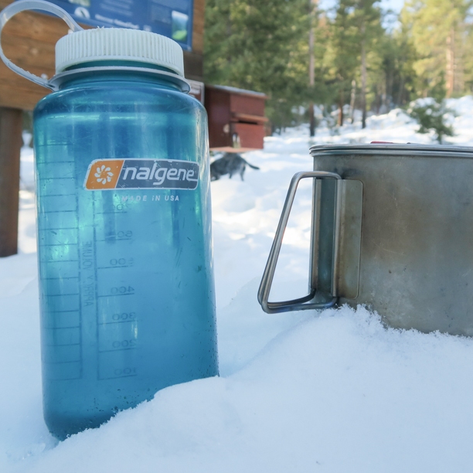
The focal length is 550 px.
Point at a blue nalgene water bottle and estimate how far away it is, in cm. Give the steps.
Position in the image: (117, 224)
Endpoints: (114, 28), (124, 408)
Apparent size = sqrt((124 - 114)**2 + (408 - 28)**2) = 380 px
Real size ~ 19.3 cm
Depth = focal length * real size / apparent size = 550 * 19.3 / 380 = 27.9 cm
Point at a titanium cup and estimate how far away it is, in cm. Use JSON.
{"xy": [414, 234], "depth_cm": 31.0}
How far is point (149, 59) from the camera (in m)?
0.287
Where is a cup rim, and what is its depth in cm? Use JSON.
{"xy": [423, 151], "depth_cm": 30.7}
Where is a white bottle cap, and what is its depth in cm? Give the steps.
Position in the image: (117, 48)
Endpoints: (55, 46), (182, 51)
Apparent size = sqrt((182 - 55)**2 + (51 - 46)**2) = 127 px
Real size ~ 6.6 cm
Depth = focal length * real size / apparent size = 550 * 6.6 / 127 = 28.6 cm
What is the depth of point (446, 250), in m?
0.309
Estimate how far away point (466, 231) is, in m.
0.311
